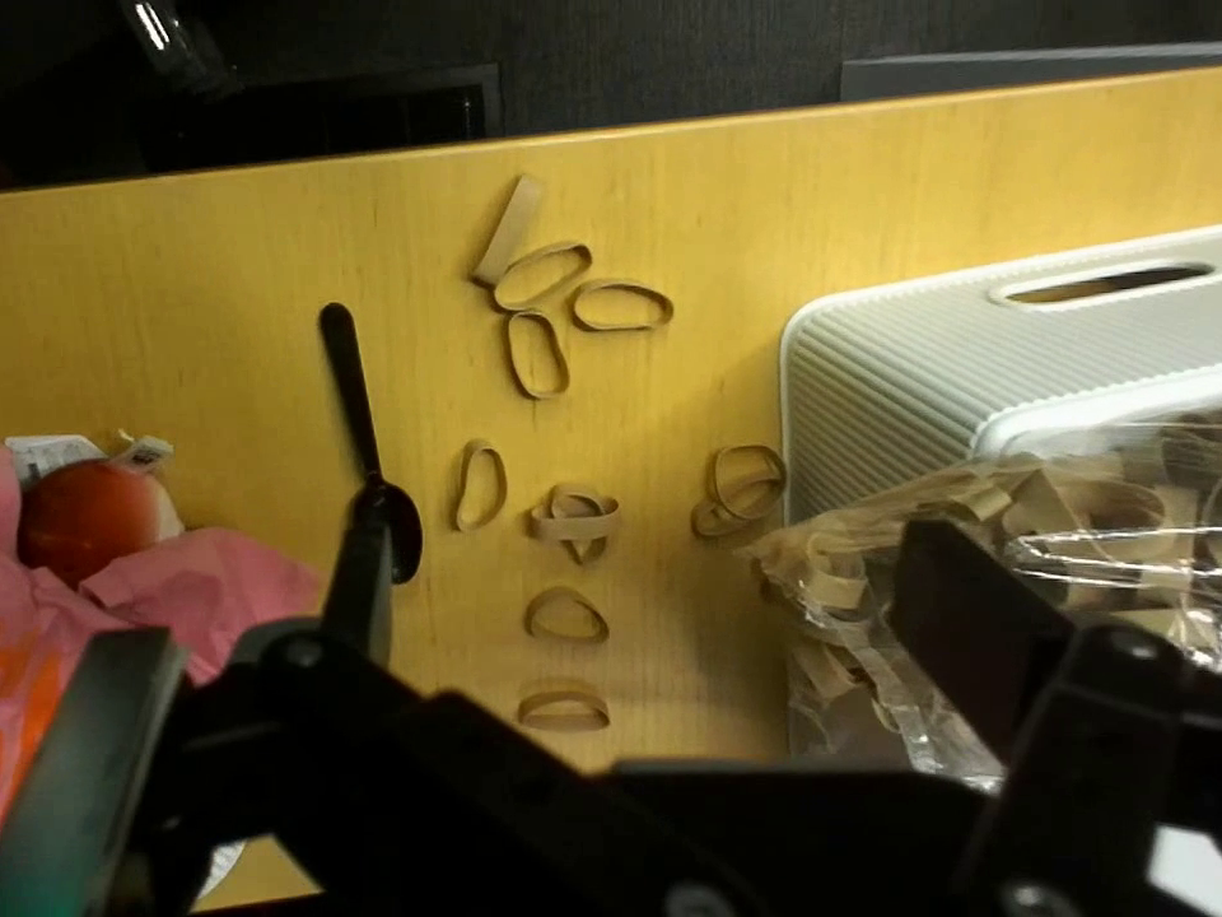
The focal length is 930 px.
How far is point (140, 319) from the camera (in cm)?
46.5
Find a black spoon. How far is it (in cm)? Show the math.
Position in the image: (382, 498)
Edge pixels: (319, 318), (408, 579)
Size in the image = sqrt((408 - 319)**2 + (579 - 318)**2) = 276 px
Actual size ~ 15.0 cm
Depth = focal length * actual size / size in the image = 930 * 15.0 / 276 = 50.5 cm
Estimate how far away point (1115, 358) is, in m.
0.396
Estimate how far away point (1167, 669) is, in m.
0.105
